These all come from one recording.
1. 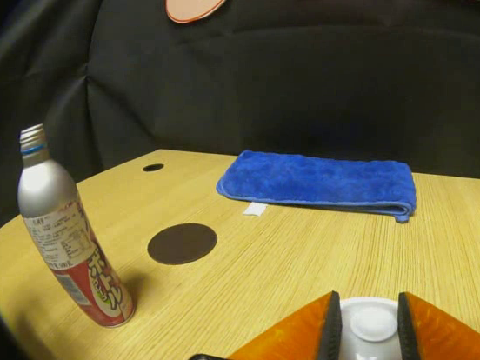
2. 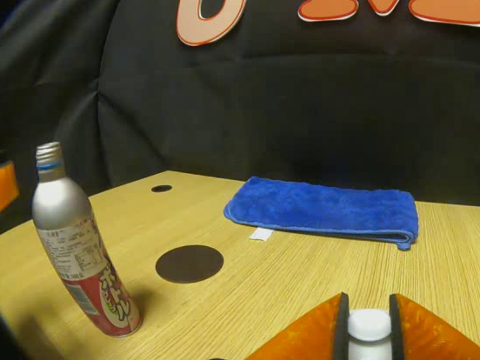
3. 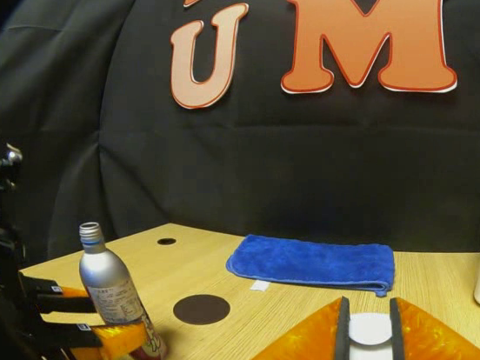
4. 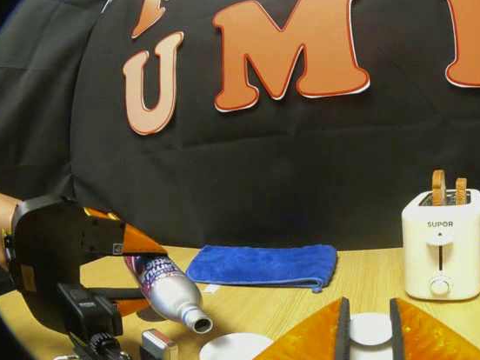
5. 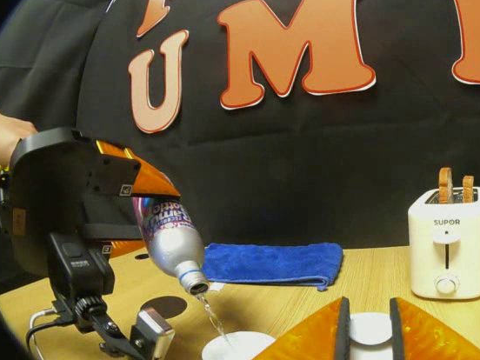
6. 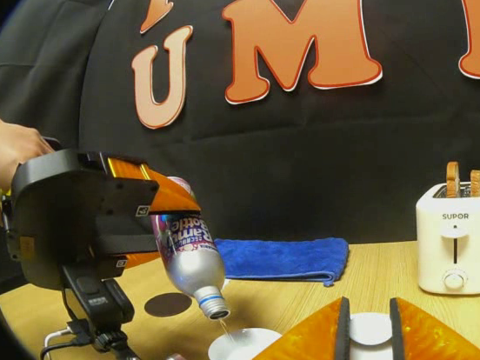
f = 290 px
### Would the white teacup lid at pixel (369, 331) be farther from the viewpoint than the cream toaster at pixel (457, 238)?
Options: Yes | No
No

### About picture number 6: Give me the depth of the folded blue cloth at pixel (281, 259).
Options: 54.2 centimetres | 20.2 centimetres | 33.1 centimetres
54.2 centimetres

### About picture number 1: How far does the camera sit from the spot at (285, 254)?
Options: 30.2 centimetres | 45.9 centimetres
30.2 centimetres

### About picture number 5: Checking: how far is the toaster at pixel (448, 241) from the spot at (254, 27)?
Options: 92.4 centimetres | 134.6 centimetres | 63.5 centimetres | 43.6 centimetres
63.5 centimetres

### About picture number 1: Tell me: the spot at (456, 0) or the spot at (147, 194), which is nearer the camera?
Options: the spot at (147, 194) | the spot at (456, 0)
the spot at (456, 0)

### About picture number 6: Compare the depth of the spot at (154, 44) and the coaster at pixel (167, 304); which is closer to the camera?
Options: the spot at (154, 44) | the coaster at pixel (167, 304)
the coaster at pixel (167, 304)

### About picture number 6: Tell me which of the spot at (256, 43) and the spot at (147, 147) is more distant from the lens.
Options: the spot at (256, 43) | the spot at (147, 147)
the spot at (147, 147)

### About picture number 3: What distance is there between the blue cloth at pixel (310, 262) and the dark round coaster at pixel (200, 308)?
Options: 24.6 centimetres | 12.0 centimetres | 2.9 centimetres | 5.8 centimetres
24.6 centimetres

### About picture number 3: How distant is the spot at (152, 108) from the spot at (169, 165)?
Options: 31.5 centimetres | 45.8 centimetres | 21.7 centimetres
21.7 centimetres

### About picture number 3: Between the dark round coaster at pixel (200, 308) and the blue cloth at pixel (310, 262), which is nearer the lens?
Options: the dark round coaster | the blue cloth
the dark round coaster

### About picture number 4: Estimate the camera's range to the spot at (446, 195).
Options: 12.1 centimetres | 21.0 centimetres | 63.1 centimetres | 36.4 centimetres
36.4 centimetres

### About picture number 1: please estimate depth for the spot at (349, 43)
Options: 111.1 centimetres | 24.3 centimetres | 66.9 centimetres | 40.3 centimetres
40.3 centimetres

